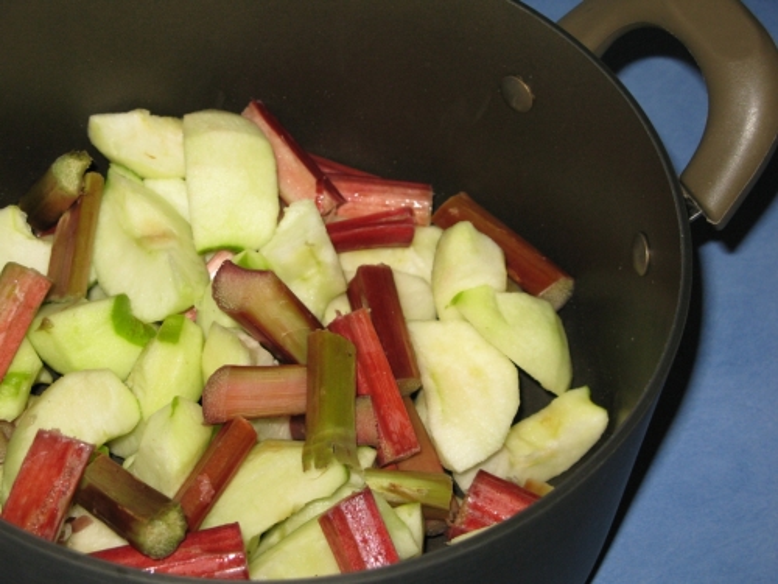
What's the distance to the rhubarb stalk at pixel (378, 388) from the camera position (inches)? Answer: 21.1
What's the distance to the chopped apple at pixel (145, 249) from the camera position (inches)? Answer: 22.2
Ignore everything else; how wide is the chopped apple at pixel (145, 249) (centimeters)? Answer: 3.8
